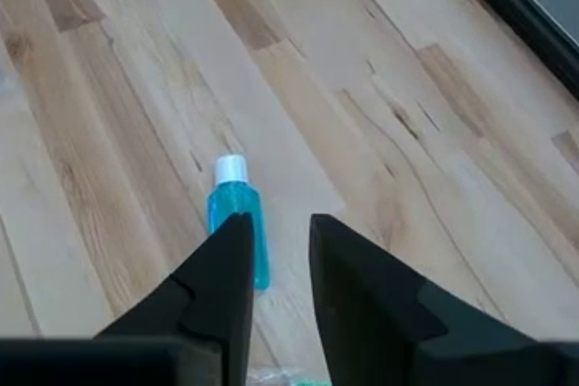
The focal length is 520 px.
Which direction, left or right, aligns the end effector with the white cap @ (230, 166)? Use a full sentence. With the gripper as reference, the white cap @ (230, 166) sits to the left.
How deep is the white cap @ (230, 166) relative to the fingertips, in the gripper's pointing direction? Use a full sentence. Only counting the approach direction, the white cap @ (230, 166) is forward of the fingertip plane by 233 mm.
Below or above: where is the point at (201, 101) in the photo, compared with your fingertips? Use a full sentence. In the photo, the point at (201, 101) is above the fingertips.
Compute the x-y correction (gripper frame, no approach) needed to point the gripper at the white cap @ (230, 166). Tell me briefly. Move 13 mm left and 82 mm down.
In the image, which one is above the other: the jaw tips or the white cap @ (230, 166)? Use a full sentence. The white cap @ (230, 166) appears above the jaw tips in the image.
